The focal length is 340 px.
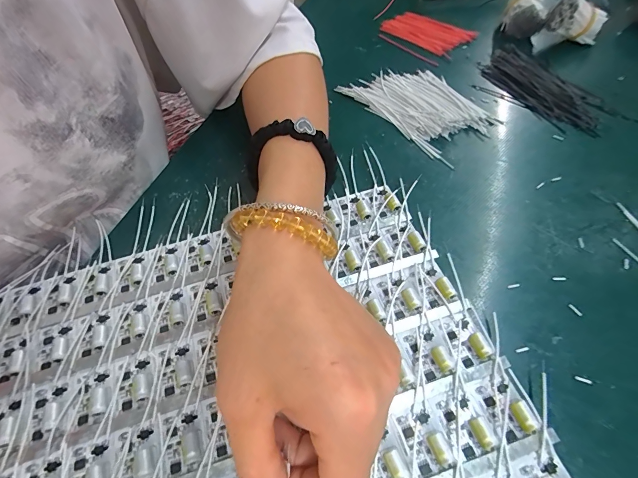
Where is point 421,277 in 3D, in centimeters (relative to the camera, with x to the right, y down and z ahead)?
(6.4, 2.4, 22.0)

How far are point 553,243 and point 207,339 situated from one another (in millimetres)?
230

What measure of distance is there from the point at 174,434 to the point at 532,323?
0.20m

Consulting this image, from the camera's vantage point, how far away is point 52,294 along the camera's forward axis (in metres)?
0.21

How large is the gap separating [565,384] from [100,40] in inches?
12.66

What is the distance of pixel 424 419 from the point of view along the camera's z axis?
180mm

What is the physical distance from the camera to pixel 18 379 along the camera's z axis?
0.597 feet

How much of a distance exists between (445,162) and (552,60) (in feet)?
0.62

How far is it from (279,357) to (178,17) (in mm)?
215

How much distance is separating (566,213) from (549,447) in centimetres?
14.9

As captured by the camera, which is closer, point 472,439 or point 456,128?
point 472,439

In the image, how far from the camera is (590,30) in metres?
0.35

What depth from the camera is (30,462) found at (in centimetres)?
16.4

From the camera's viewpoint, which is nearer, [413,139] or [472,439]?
[472,439]

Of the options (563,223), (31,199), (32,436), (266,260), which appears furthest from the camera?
(563,223)

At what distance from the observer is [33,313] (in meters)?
0.20

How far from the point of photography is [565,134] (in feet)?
0.96

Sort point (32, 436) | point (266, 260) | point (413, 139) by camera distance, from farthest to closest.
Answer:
point (413, 139) → point (32, 436) → point (266, 260)

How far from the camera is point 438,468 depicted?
6.66 inches

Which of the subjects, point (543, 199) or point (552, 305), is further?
point (543, 199)

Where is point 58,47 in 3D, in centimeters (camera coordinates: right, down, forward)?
(-14.1, -10.4, 17.0)

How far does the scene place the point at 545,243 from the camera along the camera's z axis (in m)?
0.24

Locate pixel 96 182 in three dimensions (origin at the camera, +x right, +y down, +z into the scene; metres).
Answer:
(-0.151, -0.038, 0.219)
